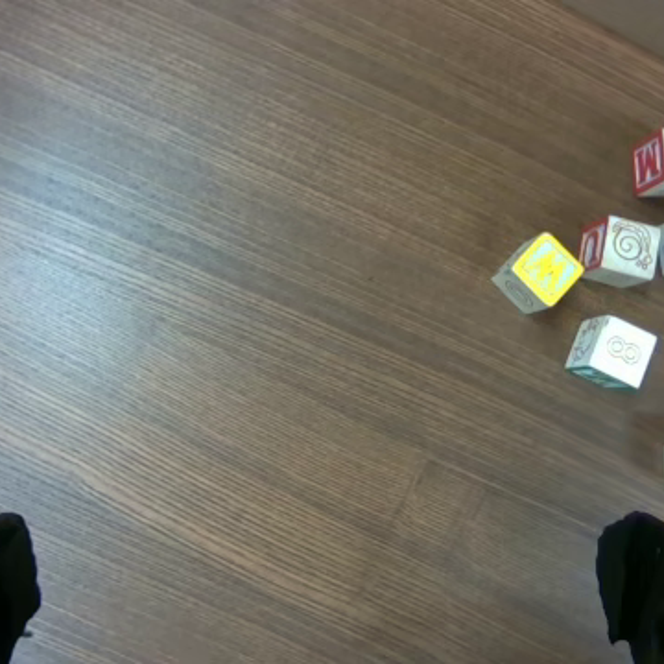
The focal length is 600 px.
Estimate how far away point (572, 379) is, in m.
0.340
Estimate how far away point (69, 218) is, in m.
0.328
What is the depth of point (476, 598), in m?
0.323
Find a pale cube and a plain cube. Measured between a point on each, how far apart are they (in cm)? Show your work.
Pale cube: pixel (611, 353), depth: about 31.2 cm
Plain cube: pixel (618, 240), depth: about 31.9 cm
Offset across the image: about 6.0 cm
Depth offset = 31.9 - 31.2 = 0.7 cm
Total distance = sqrt(offset across the image^2 + depth offset^2) = sqrt(6.0^2 + 0.7^2) = 6.0 cm
